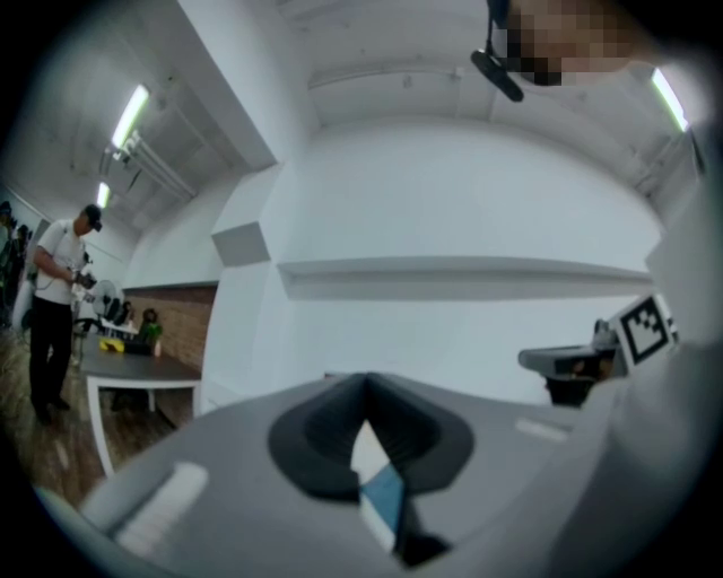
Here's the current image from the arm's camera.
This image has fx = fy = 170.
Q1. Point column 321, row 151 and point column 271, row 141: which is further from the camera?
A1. point column 321, row 151

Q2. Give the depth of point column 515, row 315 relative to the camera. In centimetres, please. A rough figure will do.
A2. 66 centimeters

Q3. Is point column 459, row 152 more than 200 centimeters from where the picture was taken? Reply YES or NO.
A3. NO

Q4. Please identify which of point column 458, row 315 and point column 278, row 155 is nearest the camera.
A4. point column 458, row 315

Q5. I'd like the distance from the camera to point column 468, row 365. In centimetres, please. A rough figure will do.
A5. 64 centimeters

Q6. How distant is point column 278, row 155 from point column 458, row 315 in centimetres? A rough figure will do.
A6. 139 centimeters

